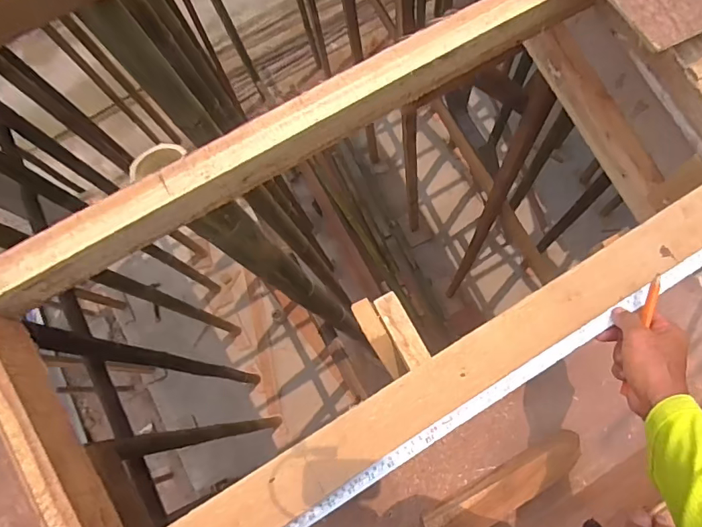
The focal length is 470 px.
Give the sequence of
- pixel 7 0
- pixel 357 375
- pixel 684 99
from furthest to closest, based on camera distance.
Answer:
pixel 357 375 → pixel 7 0 → pixel 684 99

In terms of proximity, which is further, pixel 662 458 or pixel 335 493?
pixel 335 493

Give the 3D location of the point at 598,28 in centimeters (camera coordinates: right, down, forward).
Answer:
(42.4, -39.7, 78.8)

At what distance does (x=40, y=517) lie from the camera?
0.53m

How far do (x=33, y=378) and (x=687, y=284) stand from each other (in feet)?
3.06

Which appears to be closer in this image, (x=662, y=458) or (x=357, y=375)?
(x=662, y=458)

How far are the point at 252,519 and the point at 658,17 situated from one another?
29.17 inches

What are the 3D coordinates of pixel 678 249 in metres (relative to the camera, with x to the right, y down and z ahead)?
(0.408, -0.018, 0.537)

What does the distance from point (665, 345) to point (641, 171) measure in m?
0.49

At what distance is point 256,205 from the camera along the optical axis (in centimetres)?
177.3

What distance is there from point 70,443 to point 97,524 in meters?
0.10

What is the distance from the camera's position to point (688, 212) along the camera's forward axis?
546 millimetres

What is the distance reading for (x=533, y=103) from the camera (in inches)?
50.73

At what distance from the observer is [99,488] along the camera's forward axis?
0.58 m

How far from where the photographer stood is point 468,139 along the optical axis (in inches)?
87.21

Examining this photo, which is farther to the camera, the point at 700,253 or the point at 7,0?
the point at 7,0

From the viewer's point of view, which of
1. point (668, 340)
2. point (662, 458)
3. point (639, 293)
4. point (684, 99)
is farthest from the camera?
point (684, 99)

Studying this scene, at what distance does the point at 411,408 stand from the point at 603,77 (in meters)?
0.70

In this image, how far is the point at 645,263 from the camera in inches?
20.82

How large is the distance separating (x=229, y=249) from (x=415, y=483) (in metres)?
0.48

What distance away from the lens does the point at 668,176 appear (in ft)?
2.44

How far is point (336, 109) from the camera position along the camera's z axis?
63.9cm

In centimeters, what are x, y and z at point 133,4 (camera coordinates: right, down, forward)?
(-54.5, -66.1, 137.5)
